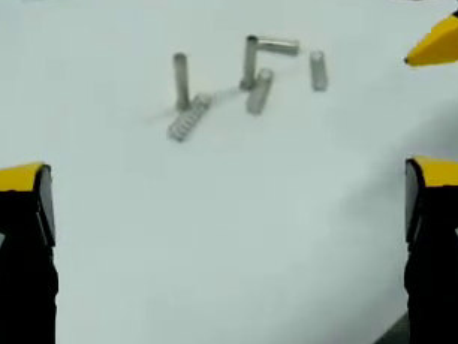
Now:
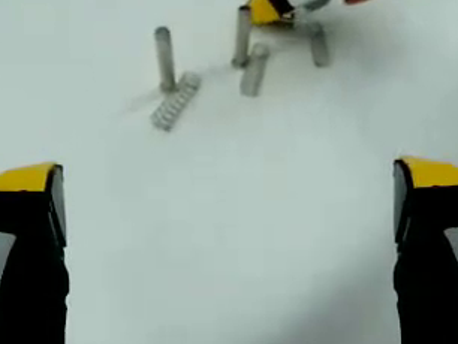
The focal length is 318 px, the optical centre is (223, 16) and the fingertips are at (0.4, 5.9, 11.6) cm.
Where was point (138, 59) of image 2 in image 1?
[154, 79]
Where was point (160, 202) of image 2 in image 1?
[172, 204]
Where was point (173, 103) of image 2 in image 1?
[187, 119]
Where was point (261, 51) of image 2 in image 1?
[266, 75]
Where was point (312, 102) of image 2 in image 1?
[313, 122]
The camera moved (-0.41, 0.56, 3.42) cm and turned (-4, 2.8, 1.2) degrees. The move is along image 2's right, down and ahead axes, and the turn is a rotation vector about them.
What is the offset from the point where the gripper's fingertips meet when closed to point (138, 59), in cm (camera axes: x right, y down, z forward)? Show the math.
Match in image 1: (154, 79)
Lens distortion: small
Without the rotation = (154, 79) rotated by (4, -2.8, -1.2) degrees = (140, 58)
Parallax in x = 140 − 138 = 2 px, too small to triangulate
Depth ≈ 28.3 cm
Right of the camera ≈ -7.8 cm
Down from the camera ≈ 3.9 cm
Offset = (right, down, depth) − fingertips = (-7.8, 3.9, 28.3) − (0.4, 5.9, 11.6) = (-8.2, -2.0, 16.7) cm
Between the fingers? no
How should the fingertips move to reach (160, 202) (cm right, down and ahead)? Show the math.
Match in image 1: (172, 204)
Lens distortion: too large to triangulate
Depth ≈ 17.0 cm
Right of the camera ≈ -3.9 cm
Down from the camera ≈ 11.5 cm
Offset = (right, down, depth) − fingertips = (-3.9, 11.5, 17.0) − (0.4, 5.9, 11.6) = (-4.3, 5.6, 5.4) cm
Between the fingers? no
